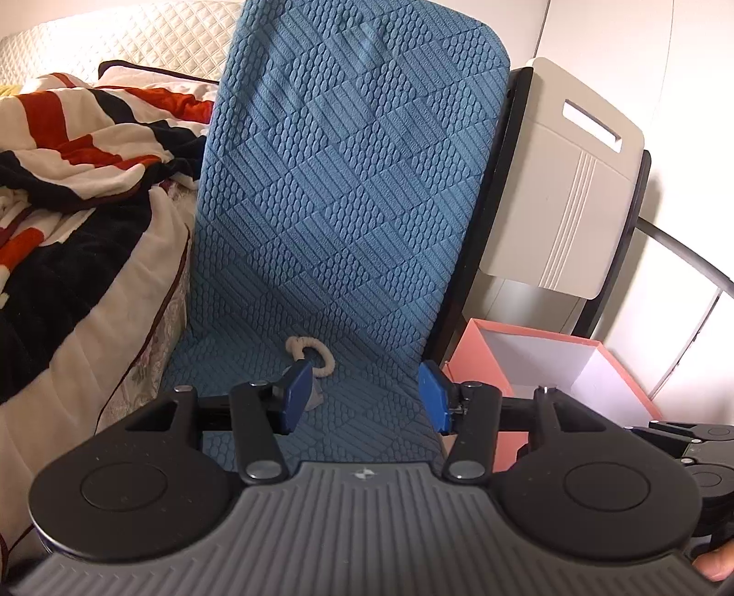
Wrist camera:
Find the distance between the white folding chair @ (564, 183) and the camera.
Close to 439 mm.
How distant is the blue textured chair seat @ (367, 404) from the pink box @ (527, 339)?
My estimate is 276 mm.
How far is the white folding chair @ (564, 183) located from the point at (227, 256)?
Straight line: 496 mm.
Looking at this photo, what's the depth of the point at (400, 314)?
That's 486 mm.
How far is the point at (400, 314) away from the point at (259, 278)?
Just about 202 mm.
